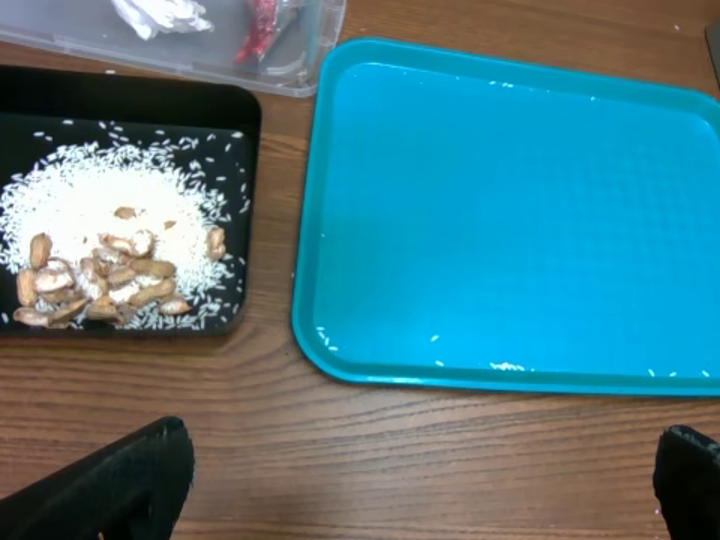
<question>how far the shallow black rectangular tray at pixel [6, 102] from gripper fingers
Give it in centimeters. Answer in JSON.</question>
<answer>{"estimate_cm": 42}</answer>
